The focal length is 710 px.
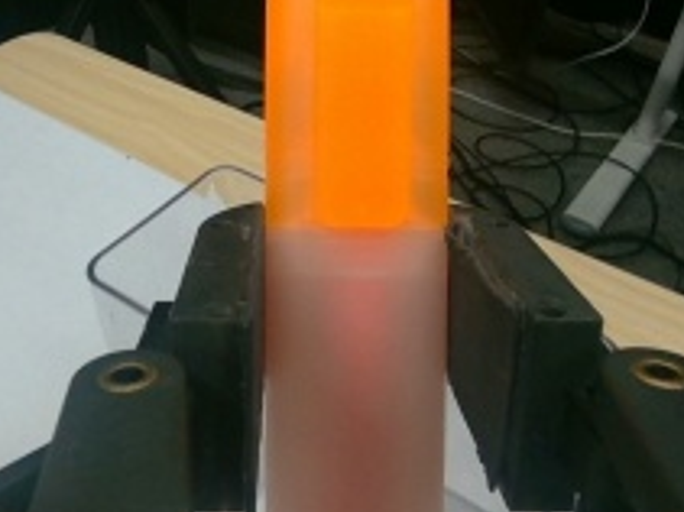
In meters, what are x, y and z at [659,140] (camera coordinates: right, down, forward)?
(0.676, -0.248, 1.542)

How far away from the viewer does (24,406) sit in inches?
10.59

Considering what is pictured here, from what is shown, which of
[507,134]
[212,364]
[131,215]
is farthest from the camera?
[507,134]

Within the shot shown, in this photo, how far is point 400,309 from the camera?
8.7cm

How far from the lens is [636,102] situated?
1.639 meters

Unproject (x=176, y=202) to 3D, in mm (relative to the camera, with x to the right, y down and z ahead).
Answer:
(-49, -16, 206)

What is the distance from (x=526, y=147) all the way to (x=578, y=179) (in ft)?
0.432

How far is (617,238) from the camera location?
1.323 m

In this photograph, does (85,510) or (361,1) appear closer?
(85,510)

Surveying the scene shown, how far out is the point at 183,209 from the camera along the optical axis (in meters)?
0.209

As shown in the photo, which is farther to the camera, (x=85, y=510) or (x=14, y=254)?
(x=14, y=254)

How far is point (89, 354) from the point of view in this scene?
0.290 metres

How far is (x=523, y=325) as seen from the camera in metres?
0.073

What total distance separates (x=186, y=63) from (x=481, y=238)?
143.5cm

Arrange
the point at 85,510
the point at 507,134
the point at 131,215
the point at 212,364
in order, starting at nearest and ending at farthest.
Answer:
the point at 85,510 < the point at 212,364 < the point at 131,215 < the point at 507,134

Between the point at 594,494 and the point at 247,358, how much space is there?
37mm

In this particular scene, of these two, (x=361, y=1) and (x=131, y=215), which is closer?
(x=361, y=1)

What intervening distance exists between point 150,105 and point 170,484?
440mm

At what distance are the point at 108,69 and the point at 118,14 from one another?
98.2cm

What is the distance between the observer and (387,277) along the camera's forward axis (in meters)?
0.086

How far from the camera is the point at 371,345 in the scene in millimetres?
87

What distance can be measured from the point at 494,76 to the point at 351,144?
1.702 metres

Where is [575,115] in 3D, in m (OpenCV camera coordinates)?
(0.516, -0.315, 1.590)
